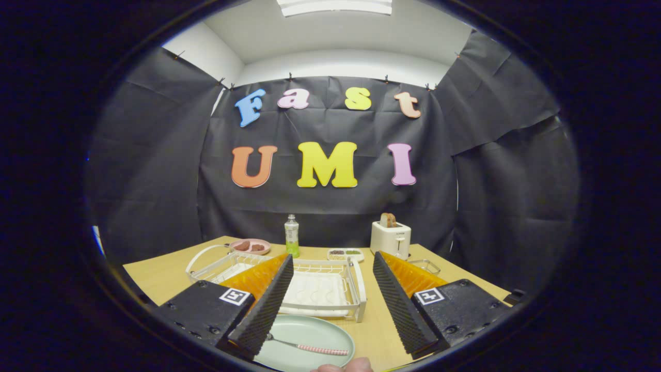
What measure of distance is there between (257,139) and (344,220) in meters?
0.77

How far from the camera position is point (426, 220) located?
0.94 meters

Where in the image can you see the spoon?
(309, 345)

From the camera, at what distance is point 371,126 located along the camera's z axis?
974 millimetres

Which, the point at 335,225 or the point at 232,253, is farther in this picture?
the point at 335,225

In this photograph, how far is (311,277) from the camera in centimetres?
44.8

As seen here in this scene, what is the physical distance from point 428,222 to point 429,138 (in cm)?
66.2

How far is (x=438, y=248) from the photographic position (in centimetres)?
92.2

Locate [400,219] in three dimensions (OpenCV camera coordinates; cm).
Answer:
(39.7, 19.9, 94.0)

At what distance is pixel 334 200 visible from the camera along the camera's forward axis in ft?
3.01

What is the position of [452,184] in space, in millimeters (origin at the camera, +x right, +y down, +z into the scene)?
(802, -46, 931)

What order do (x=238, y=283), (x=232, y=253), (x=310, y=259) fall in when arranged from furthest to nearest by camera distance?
(x=310, y=259)
(x=232, y=253)
(x=238, y=283)

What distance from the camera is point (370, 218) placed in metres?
0.92

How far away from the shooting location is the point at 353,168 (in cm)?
94.3

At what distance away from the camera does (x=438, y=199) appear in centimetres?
94.0

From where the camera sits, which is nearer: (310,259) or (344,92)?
(310,259)

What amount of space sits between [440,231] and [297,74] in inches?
66.78

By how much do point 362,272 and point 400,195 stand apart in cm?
61.4
